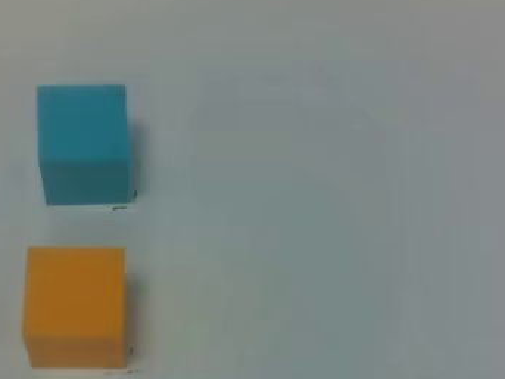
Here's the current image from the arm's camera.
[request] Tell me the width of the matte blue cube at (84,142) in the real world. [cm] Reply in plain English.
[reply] Side to side, the width of the matte blue cube at (84,142) is about 4 centimeters.
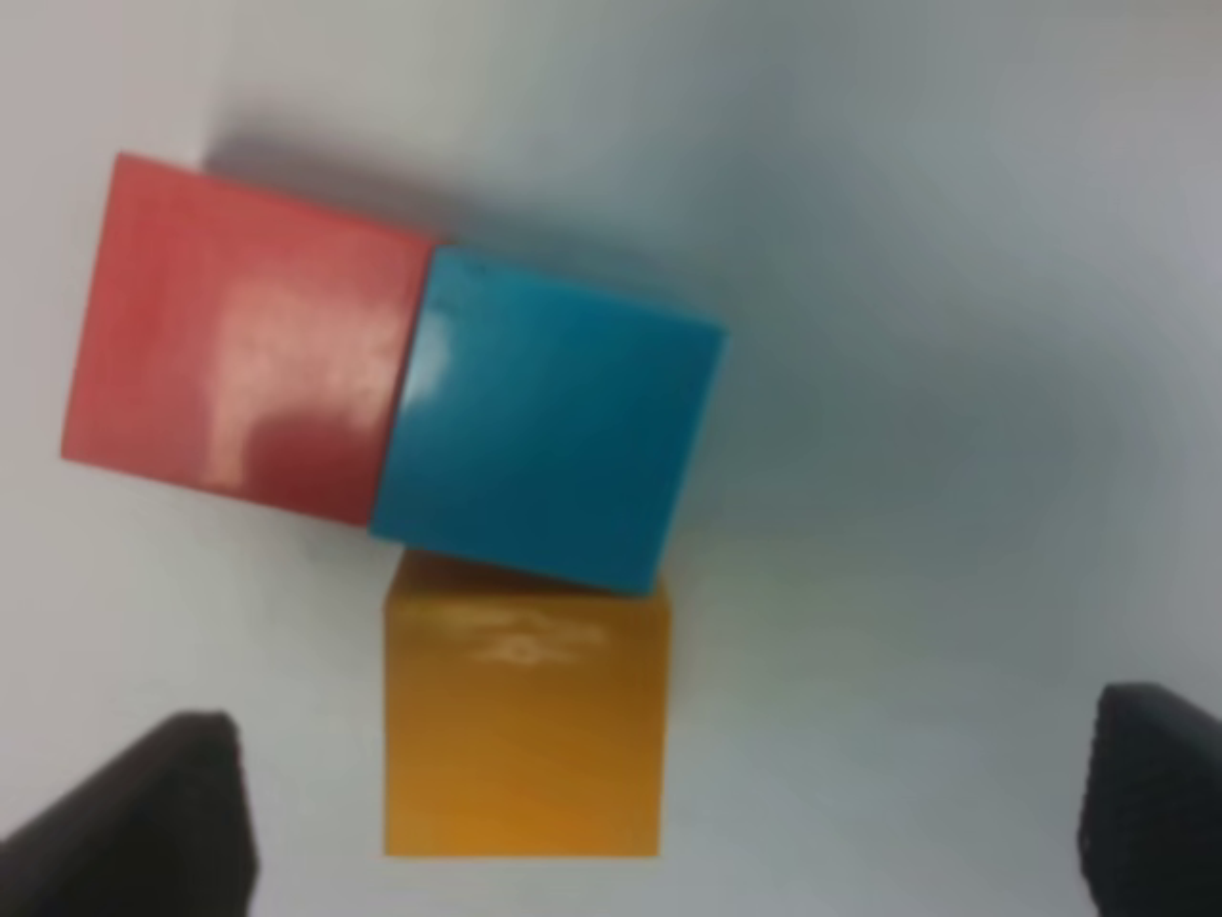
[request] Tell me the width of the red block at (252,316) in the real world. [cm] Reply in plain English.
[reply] Side to side, the width of the red block at (252,316) is about 4 centimeters.
